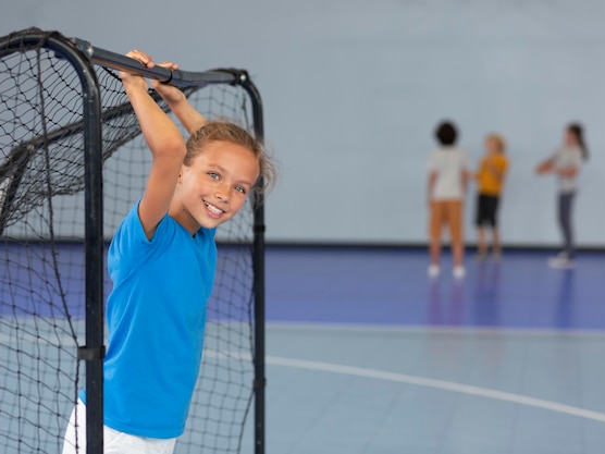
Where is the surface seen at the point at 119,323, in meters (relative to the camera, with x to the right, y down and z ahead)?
(-0.54, 0.29, 2.97)

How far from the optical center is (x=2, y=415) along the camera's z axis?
6151 mm

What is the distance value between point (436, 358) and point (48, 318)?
3.87 metres

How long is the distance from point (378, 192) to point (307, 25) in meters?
2.72

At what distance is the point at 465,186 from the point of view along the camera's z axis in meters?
12.7

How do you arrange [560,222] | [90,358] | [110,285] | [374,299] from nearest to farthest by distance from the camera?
[90,358] < [110,285] < [374,299] < [560,222]

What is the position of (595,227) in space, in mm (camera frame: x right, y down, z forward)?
(4357, 0, 14816)

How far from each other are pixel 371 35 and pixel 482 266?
391 centimetres

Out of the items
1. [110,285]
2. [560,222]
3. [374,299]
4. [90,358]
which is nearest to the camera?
[90,358]

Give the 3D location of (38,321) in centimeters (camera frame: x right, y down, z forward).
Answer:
(-242, 87, 922)

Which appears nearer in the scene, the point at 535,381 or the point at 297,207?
the point at 535,381

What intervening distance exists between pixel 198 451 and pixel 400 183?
394 inches

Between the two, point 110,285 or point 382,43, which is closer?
point 110,285

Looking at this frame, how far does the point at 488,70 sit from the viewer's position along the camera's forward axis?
14773 millimetres

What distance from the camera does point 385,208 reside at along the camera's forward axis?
15.2m

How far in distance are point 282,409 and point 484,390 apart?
1.47 m

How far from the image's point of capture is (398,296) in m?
11.0

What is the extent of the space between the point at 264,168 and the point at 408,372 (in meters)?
4.46

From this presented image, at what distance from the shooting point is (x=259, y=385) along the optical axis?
461cm

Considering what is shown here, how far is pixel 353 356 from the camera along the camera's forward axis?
7.96m

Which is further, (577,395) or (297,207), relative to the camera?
(297,207)

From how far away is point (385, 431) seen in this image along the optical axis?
597 centimetres

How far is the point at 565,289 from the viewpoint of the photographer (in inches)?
454
